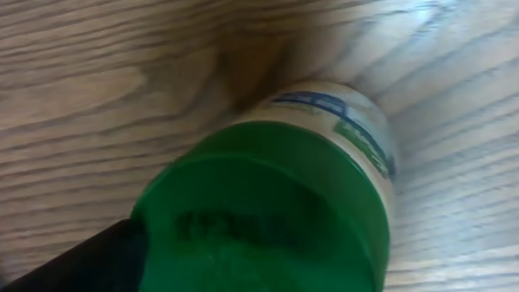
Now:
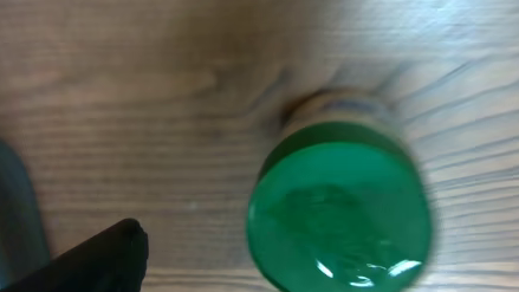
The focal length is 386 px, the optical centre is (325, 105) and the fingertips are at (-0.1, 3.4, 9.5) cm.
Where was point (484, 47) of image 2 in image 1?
out of view
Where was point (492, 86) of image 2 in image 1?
[482, 32]
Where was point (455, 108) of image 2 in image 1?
[436, 68]
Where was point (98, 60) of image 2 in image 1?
[10, 78]
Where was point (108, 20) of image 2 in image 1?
[9, 30]
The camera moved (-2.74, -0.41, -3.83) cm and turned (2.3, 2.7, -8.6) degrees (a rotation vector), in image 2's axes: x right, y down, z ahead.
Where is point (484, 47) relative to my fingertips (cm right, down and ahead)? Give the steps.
Match in image 1: out of view, so can't triangulate
Estimated depth ≈ 19.4 cm
Right of the camera = (x - centre x) × depth / focal length = (484 - 325) × 19.4 / 386 = 8.0 cm
Down from the camera = (y - centre y) × depth / focal length = (47 - 105) × 19.4 / 386 = -2.9 cm
From the fingertips = (right, down, depth) - fingertips = (8.0, -2.9, 19.4) - (-0.1, 3.4, 9.5) = (8.1, -6.3, 9.9) cm
Would closing now pinch that exact spot? no
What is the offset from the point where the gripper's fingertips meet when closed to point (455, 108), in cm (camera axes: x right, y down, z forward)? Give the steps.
Match in image 1: (436, 68)
Lens distortion: small
With the camera's turn undone = (436, 68) rotated by (-2.3, -2.7, 8.6) degrees = (419, 99)
Disparity in x = 419 - 455 = -36 px
Pixels from centre = 419 - 325 = 94 px
Depth = (focal length × move right - pixels from centre × move ahead) / disparity = (386 × (-2.74) - 94 × (-3.83)) / (-36) = (-1057.64 - (-360.02)) / (-36) = -697.62 / (-36) = 19.4 cm
Right of the camera = (x - centre x) × depth / focal length = (455 - 325) × 19.4 / 386 = 6.5 cm
Down from the camera = (y - centre y) × depth / focal length = (108 - 105) × 19.4 / 386 = 0.2 cm
From the fingertips = (right, down, depth) - fingertips = (6.5, 0.2, 19.4) - (-0.1, 3.4, 9.5) = (6.6, -3.2, 9.9) cm
Would closing now pinch that exact spot? no
